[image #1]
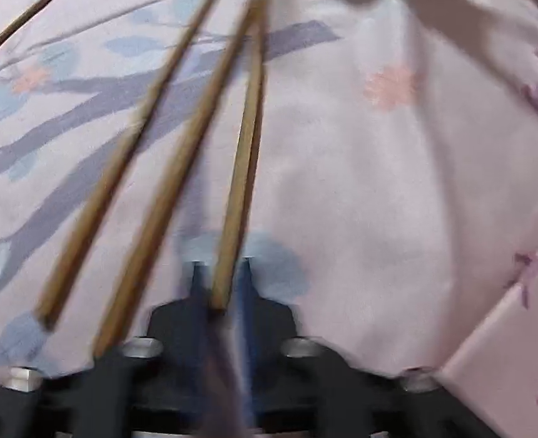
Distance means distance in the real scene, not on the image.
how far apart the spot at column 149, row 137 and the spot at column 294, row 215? Taking depth into account, the spot at column 149, row 137 and the spot at column 294, row 215 are 7.4 cm apart.
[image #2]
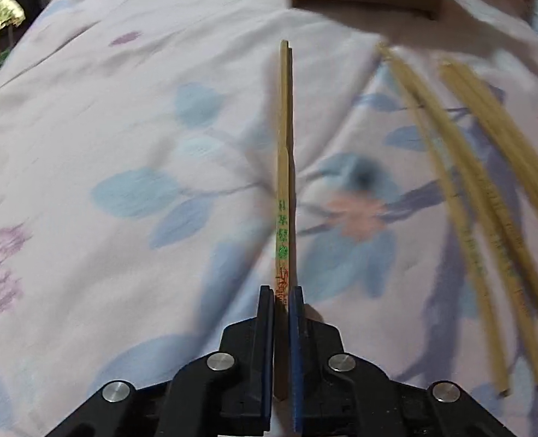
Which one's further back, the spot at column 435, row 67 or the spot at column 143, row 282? Comparing the spot at column 435, row 67 with the spot at column 143, row 282, the object at greater depth is the spot at column 435, row 67.
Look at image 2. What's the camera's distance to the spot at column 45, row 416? The camera sees the spot at column 45, row 416 at a depth of 10.2 cm.
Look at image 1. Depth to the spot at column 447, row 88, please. The camera sees the spot at column 447, row 88 at a depth of 18.0 cm.
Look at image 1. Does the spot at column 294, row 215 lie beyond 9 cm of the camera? yes
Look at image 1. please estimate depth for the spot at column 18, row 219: The range from the camera to the spot at column 18, row 219 is 14.1 cm.
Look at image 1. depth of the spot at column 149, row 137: The photo places the spot at column 149, row 137 at a depth of 16.2 cm.
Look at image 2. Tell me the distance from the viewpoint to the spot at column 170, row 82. The distance from the camera to the spot at column 170, row 82 is 19.4 cm.
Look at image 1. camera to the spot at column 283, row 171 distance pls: By my estimate, the spot at column 283, row 171 is 15.4 cm from the camera.
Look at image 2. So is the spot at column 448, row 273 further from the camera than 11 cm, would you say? yes
